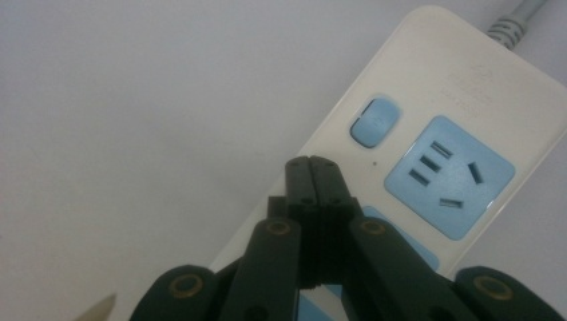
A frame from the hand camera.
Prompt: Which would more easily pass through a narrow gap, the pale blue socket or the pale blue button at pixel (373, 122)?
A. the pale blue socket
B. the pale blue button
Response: B

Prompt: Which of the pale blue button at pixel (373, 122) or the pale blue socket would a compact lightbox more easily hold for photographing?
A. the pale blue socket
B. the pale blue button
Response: B

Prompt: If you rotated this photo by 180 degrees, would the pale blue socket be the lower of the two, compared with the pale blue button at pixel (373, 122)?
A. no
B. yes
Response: A

